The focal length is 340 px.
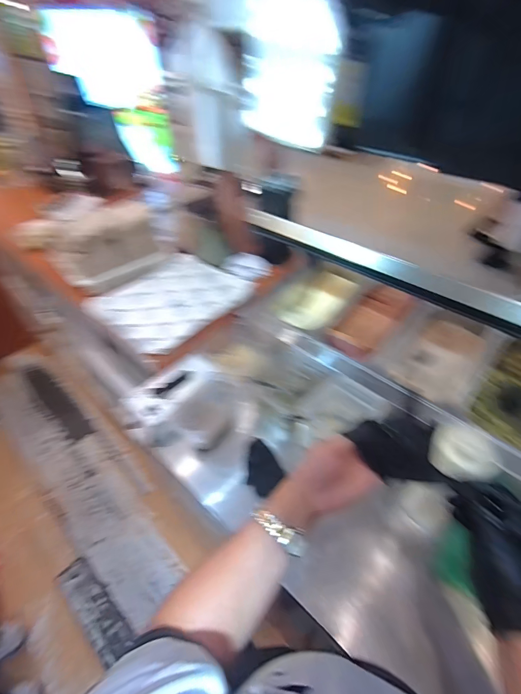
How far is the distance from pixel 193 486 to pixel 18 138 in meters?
2.057

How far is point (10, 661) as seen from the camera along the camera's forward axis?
1.126 metres

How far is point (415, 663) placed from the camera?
52.8cm

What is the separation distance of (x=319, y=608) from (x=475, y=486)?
362 millimetres

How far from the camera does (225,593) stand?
0.362 m

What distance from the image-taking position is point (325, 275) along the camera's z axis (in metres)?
1.112

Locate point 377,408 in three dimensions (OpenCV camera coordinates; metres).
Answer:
(0.253, 0.134, 0.745)

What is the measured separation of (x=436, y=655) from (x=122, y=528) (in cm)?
127.8

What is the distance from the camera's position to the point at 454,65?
571 mm

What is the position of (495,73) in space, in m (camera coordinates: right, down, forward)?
(0.380, -0.442, 0.555)

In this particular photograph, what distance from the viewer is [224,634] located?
1.133 ft

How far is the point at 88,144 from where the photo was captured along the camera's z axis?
160.1 centimetres

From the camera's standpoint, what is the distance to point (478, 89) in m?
0.581

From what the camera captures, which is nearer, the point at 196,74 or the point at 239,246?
the point at 196,74

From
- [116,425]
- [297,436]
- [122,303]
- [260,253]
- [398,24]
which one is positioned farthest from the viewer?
[116,425]

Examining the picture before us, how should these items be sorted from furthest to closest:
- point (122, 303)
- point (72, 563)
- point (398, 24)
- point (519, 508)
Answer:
point (72, 563), point (122, 303), point (398, 24), point (519, 508)

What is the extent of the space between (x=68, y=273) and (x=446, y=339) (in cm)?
111.0

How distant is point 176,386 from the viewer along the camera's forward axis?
2.734 ft

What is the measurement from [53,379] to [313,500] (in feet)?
6.704

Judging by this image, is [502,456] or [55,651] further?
[55,651]

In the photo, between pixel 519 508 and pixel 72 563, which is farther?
pixel 72 563

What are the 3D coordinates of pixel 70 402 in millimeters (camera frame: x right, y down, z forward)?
(-1063, 311, 1917)

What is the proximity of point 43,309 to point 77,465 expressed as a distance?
0.763m
